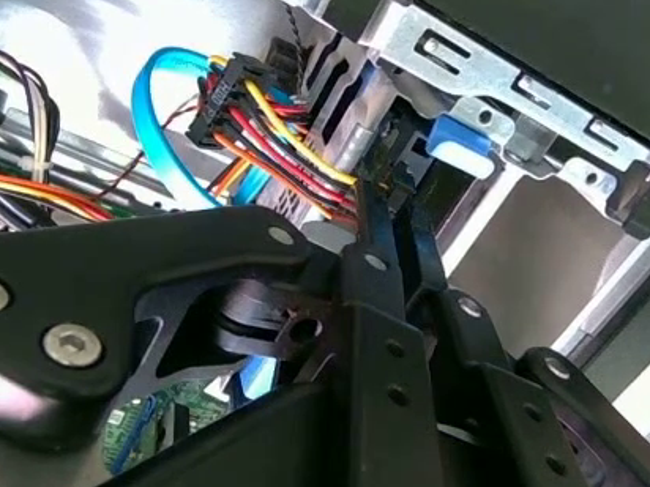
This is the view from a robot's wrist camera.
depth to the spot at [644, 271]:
16.8 cm.
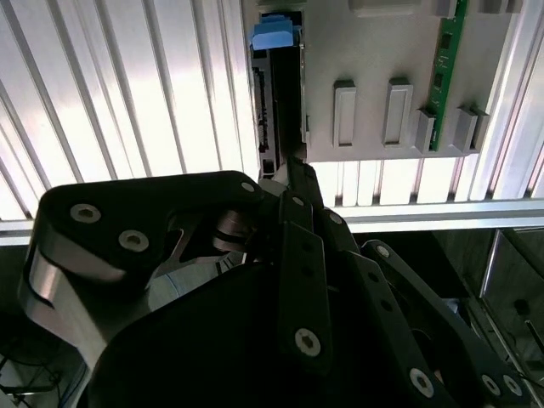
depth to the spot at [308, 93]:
29.1 cm.
